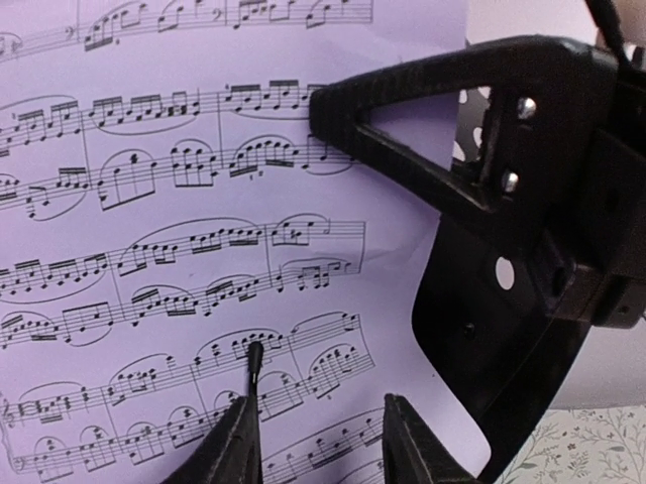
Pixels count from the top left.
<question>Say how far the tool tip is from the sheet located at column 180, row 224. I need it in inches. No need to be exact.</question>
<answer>About 3 in straight-line.</answer>
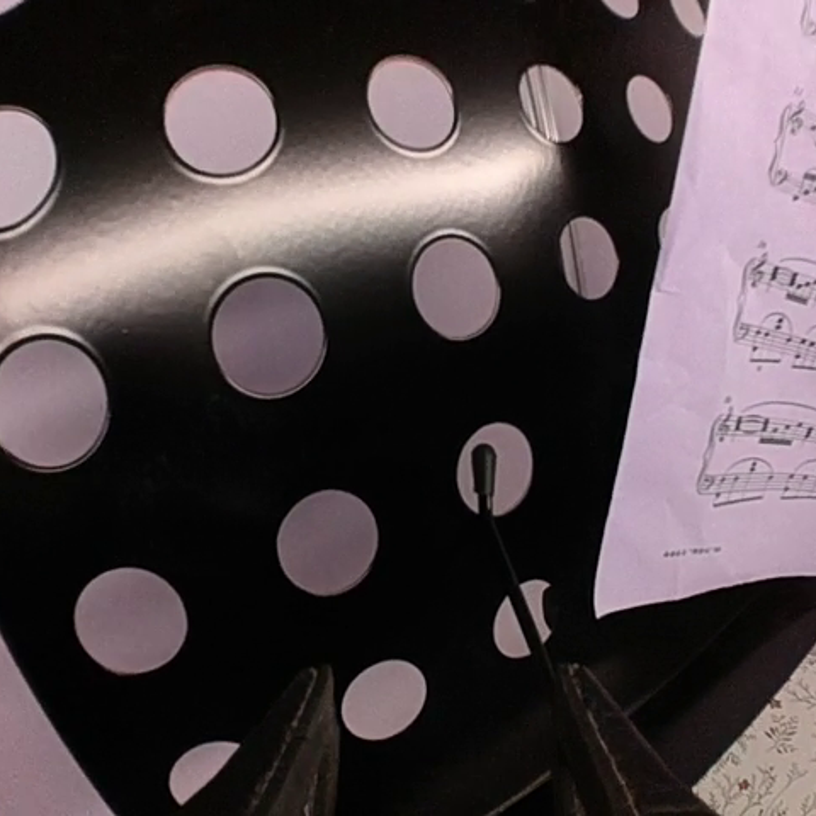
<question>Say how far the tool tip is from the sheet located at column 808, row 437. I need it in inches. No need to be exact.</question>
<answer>About 6 in straight-line.</answer>
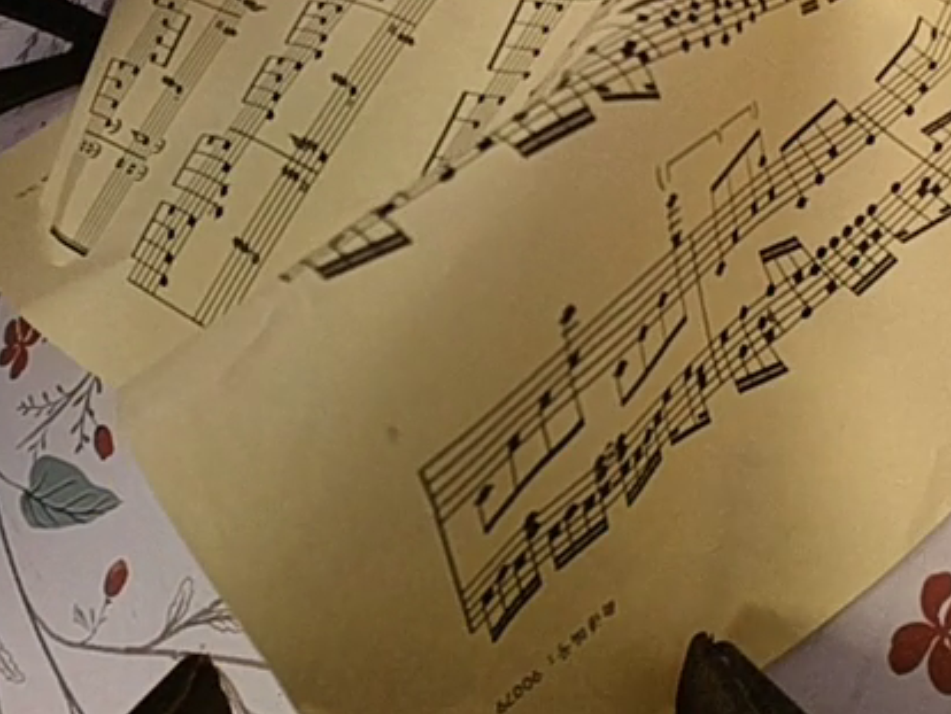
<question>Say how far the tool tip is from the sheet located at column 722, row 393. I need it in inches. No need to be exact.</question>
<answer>About 2 in straight-line.</answer>
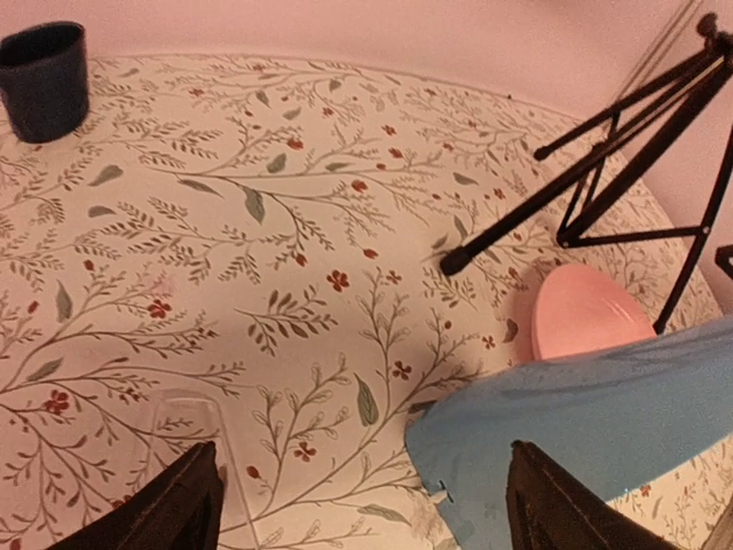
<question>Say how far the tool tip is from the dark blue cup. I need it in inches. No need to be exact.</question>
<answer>About 14 in straight-line.</answer>
